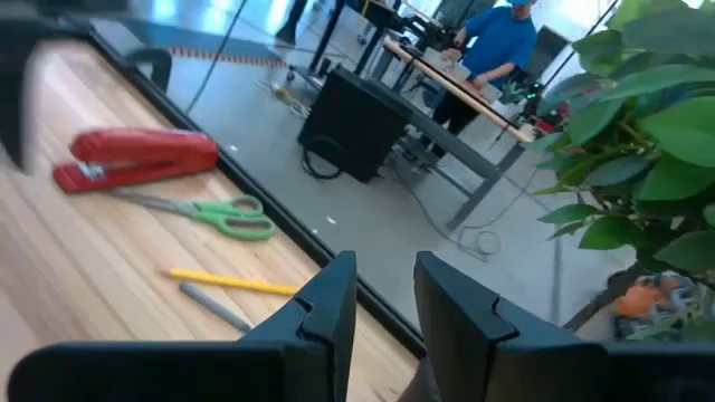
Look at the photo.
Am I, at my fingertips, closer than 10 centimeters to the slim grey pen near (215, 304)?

no

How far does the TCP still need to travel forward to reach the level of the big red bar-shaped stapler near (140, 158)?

roughly 0.309 meters

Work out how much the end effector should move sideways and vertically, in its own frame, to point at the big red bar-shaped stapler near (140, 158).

left: 0.257 meters, down: 0.041 meters

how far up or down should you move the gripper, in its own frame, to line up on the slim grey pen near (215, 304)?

down: 0.165 meters

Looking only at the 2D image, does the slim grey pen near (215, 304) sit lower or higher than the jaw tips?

lower

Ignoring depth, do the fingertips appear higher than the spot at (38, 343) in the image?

yes

